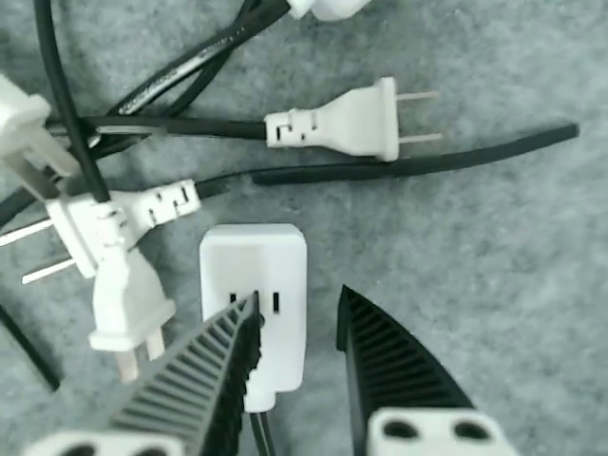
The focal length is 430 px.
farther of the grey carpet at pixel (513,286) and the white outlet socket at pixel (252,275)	the grey carpet
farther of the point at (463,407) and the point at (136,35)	the point at (136,35)
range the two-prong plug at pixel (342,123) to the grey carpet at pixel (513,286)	8 centimetres
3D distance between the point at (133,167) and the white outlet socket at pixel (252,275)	4 centimetres
